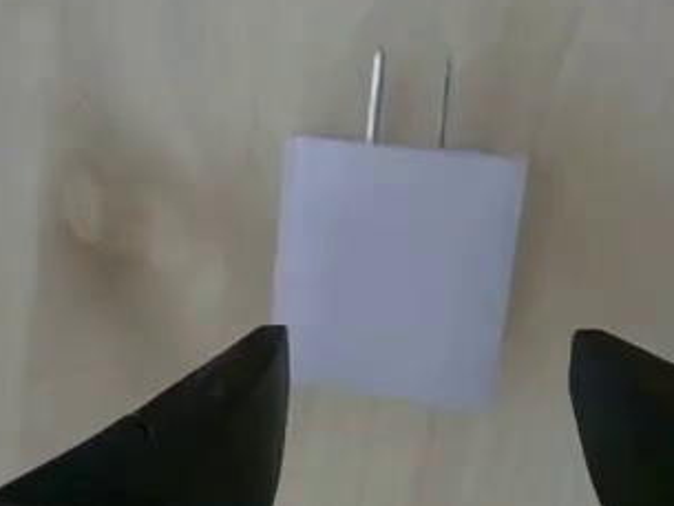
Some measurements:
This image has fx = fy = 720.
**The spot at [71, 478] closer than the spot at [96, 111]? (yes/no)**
Yes

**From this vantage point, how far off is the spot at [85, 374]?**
The distance between the lens and the spot at [85, 374] is 169 mm.

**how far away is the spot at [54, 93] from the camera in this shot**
From where the picture was taken, the spot at [54, 93] is about 162 mm away.

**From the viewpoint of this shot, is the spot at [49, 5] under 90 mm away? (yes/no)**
No

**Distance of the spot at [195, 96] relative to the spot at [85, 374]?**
The distance of the spot at [85, 374] from the spot at [195, 96] is about 70 mm.

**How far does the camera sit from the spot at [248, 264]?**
Measured from the camera, the spot at [248, 264] is 159 mm away.

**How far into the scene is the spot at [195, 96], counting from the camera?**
The picture puts the spot at [195, 96] at a depth of 156 mm.

